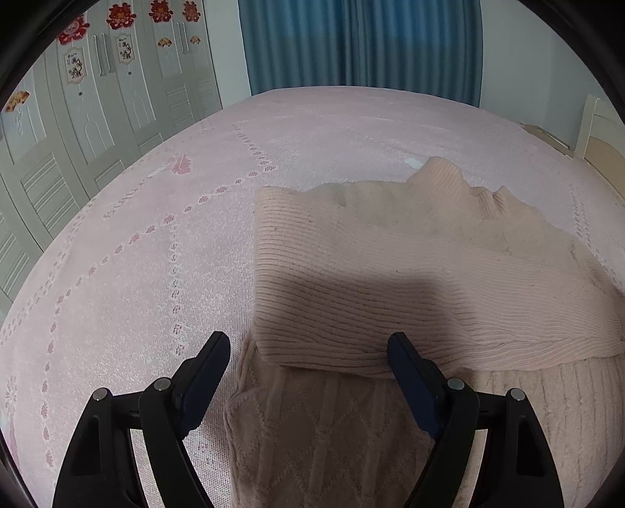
Camera-to-pink bedspread at pixel (137, 274) range? (Unit: cm) Just the number. 18.5
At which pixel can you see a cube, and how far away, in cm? not found
